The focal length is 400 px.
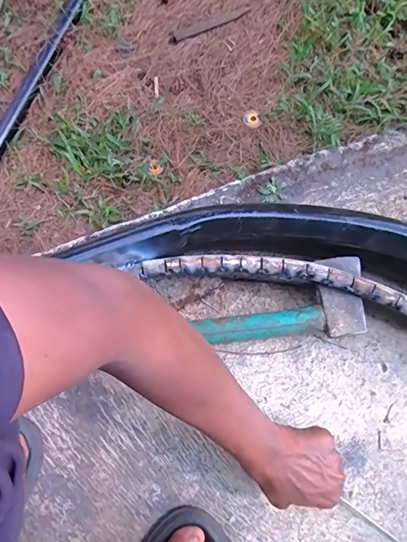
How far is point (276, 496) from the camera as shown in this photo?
40.3 centimetres

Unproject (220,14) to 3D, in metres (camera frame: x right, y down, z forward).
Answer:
(0.051, -0.778, 1.216)

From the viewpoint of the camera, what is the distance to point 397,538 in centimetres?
48.0

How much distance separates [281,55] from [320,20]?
16.5cm

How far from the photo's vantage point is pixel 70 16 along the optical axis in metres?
1.23

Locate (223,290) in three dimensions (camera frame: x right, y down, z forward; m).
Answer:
(0.027, 0.027, 0.544)

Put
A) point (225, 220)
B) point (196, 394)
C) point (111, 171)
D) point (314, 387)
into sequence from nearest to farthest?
point (196, 394)
point (225, 220)
point (314, 387)
point (111, 171)

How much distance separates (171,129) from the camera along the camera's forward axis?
111.1 cm

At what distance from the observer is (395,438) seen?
1.657 feet

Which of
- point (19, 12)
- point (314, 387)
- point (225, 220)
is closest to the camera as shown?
point (225, 220)

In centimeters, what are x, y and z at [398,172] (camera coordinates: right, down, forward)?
(28.1, -14.2, 58.0)

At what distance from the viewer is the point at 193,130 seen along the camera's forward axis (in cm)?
110.8

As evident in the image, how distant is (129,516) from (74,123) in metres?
0.97

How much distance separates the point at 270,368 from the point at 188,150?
74.2 cm

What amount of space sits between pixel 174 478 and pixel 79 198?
793 millimetres

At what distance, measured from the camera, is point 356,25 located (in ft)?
3.88

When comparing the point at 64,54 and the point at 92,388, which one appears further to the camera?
the point at 64,54

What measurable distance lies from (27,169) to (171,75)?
0.49 metres

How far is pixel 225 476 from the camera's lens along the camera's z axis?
1.631 feet

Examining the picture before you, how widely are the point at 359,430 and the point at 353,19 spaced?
119.5 cm

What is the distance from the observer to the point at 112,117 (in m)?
1.11

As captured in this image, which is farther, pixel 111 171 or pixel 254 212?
pixel 111 171

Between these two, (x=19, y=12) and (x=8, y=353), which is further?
(x=19, y=12)
